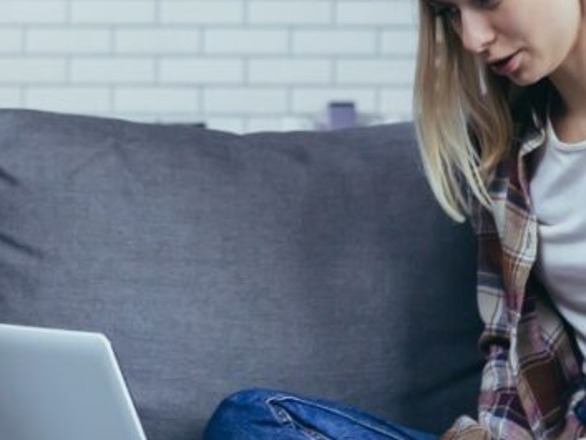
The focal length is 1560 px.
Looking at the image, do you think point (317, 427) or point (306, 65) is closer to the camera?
point (317, 427)

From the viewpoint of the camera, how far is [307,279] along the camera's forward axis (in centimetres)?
185

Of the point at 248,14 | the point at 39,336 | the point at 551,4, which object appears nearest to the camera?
the point at 39,336

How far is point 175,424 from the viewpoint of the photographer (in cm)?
178

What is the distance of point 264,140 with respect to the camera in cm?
195

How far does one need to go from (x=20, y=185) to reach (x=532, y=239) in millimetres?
598

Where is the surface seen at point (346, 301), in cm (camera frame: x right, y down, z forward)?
(6, 10, 185)

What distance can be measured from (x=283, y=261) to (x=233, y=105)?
8.80ft

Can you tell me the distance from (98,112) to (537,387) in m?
2.84

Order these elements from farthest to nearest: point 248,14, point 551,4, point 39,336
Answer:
point 248,14 → point 551,4 → point 39,336

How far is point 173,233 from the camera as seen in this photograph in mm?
1833

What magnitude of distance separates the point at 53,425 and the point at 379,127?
0.83m

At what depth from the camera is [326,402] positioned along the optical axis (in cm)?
173

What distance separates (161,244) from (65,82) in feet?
8.84

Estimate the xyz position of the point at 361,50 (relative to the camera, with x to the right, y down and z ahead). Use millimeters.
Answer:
(195, -490, 4533)

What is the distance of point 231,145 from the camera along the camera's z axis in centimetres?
192

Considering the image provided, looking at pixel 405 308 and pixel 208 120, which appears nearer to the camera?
pixel 405 308

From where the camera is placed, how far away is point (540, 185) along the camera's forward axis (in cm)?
176

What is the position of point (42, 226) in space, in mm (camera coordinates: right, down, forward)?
(-296, 8, 1825)

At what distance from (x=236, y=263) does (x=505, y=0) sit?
453 mm

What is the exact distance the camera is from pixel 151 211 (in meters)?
1.84

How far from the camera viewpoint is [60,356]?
1224 millimetres

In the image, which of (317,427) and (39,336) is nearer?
(39,336)
